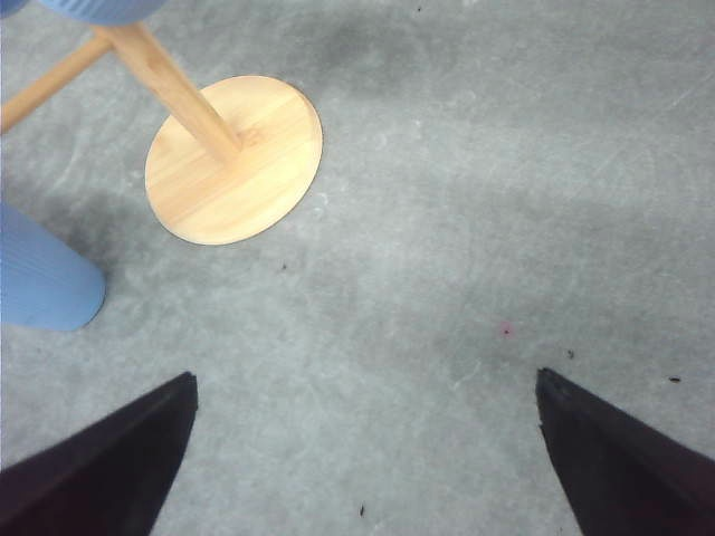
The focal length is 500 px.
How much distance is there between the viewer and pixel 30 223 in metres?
0.331

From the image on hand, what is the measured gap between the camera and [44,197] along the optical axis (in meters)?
0.451

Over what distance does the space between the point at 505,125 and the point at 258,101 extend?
19.4cm

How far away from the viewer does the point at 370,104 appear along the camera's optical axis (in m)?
0.394

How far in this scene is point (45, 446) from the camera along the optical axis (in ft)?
1.176

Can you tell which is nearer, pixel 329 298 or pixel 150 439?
pixel 150 439

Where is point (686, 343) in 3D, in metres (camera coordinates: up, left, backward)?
(-0.042, -0.175, -0.278)

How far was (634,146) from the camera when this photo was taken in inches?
12.84

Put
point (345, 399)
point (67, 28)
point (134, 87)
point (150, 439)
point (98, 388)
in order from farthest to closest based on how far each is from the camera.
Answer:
point (67, 28), point (134, 87), point (98, 388), point (345, 399), point (150, 439)

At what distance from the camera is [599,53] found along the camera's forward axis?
0.357 metres

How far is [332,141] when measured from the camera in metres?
0.391

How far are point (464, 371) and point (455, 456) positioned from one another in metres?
0.048

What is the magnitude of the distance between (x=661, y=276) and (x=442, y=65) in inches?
8.56

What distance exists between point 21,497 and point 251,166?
0.334 meters

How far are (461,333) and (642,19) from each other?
260 millimetres

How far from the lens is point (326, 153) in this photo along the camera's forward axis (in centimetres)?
38.8

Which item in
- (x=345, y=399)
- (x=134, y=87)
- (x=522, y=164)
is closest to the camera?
(x=345, y=399)

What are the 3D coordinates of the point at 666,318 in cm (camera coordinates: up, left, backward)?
(-2.9, -16.8, -28.6)

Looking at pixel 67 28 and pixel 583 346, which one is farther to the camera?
pixel 67 28

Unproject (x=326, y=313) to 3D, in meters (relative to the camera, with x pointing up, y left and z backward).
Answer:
(-0.032, 0.027, -0.340)

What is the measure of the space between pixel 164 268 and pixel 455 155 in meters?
0.234

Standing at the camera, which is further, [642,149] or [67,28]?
[67,28]

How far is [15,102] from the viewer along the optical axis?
0.813 ft
